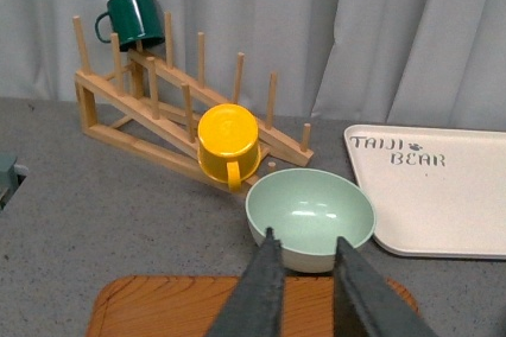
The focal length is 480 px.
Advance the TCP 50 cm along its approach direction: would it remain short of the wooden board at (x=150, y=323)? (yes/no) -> no
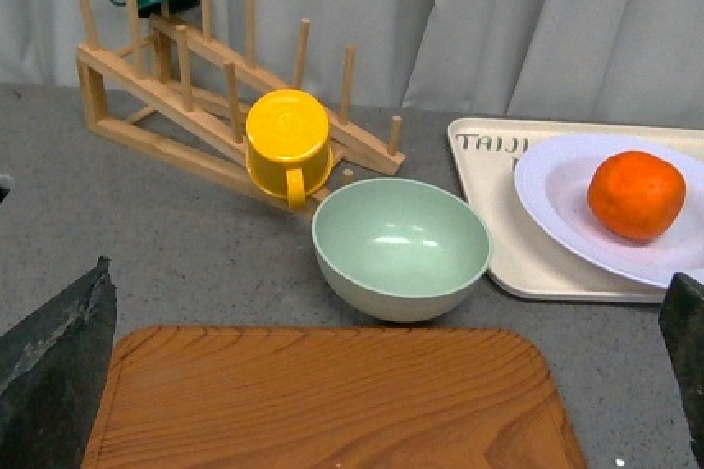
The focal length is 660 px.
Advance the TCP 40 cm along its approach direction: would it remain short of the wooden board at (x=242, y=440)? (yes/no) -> no
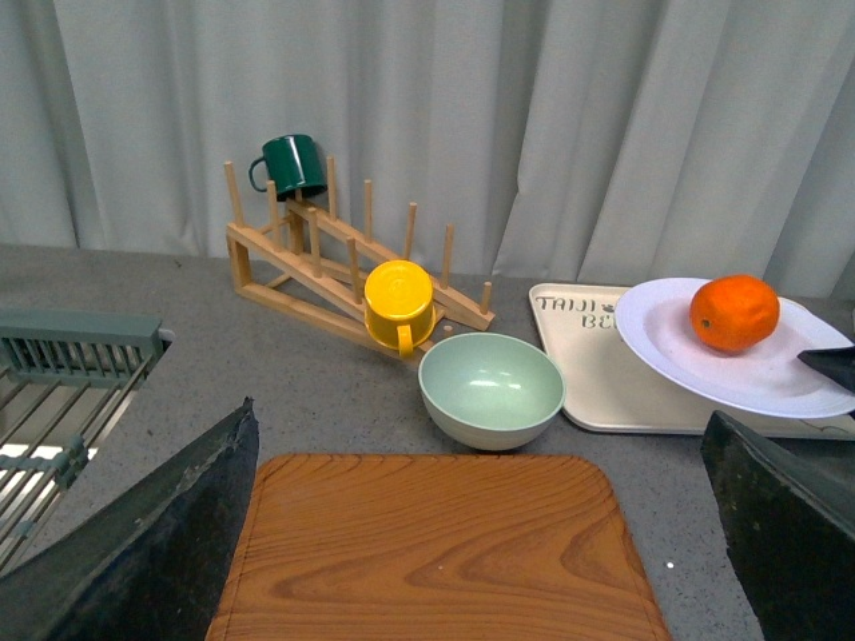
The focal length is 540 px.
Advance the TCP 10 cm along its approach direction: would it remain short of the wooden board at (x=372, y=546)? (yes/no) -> yes
